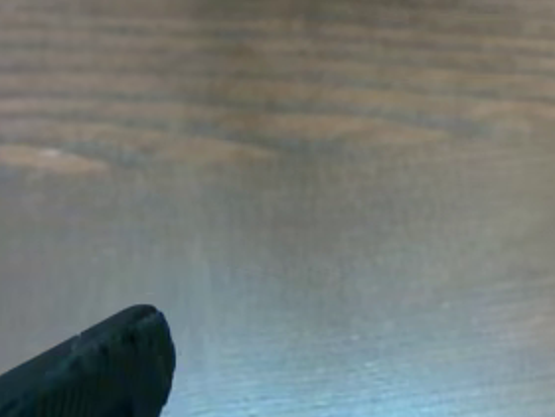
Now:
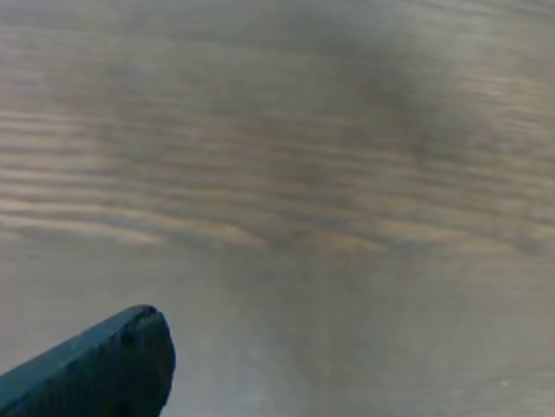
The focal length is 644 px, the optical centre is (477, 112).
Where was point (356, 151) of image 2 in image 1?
[222, 23]
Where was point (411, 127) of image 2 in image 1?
out of view
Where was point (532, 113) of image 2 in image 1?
out of view
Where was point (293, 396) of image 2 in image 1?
hidden
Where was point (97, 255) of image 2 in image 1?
out of view
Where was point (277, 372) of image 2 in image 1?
hidden
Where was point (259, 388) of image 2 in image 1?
hidden
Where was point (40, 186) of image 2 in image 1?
out of view
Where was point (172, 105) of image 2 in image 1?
out of view
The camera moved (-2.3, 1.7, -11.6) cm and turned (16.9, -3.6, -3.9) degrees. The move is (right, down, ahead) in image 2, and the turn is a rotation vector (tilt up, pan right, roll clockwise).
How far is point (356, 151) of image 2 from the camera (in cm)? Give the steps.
Match in image 1: (222, 23)
Lens distortion: small
With the camera's turn undone = (222, 23) rotated by (-16.9, 3.6, 3.9) degrees = (268, 199)
Shift in x = 268 - 356 = -88 px
Pixels from centre = 268 - 477 = -209 px
Depth = (focal length * move right - pixels from centre * move ahead) / shift = (644 * (-2.3) - (-209) * (-11.6)) / (-88) = (-1481.2 - 2424.4) / (-88) = -3905.6 / (-88) = 44.4 cm
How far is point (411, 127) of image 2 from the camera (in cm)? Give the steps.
Match in image 1: out of view, so can't triangulate
Depth by eye: about 46.0 cm
